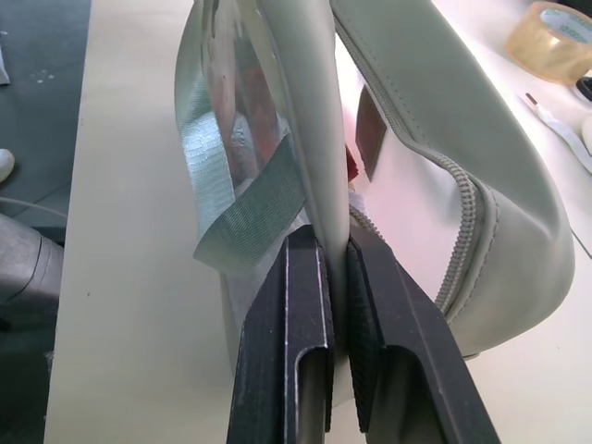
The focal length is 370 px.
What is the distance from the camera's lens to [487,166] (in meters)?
0.108

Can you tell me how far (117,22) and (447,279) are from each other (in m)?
0.404

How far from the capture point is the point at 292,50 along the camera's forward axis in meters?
0.085

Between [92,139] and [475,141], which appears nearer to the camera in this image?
[475,141]

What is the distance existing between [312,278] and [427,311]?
0.021m

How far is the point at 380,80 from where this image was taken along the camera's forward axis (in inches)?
4.58

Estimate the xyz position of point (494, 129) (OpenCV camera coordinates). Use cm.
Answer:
(6.3, -2.8, 11.2)

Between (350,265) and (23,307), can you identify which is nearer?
(350,265)

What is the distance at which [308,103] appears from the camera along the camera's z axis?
84mm

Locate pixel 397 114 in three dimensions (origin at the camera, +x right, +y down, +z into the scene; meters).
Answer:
(0.033, -0.033, 0.114)

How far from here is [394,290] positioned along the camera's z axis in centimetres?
6.6

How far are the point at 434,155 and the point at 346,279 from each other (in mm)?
51

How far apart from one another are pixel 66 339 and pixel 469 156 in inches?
8.30

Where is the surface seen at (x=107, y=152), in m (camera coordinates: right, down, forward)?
(-0.136, -0.051, 0.269)

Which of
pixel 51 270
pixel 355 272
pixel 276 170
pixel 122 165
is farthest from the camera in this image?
pixel 51 270

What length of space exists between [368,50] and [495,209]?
0.215 ft

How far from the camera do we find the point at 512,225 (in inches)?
3.47

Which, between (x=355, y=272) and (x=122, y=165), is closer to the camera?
(x=355, y=272)

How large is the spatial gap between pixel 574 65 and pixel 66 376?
1.920 ft

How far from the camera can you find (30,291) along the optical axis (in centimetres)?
40.5

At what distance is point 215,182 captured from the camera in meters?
0.184

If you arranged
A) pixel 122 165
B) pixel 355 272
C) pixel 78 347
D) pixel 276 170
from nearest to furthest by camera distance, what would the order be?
pixel 355 272 < pixel 276 170 < pixel 78 347 < pixel 122 165

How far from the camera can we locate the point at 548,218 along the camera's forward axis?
102 millimetres
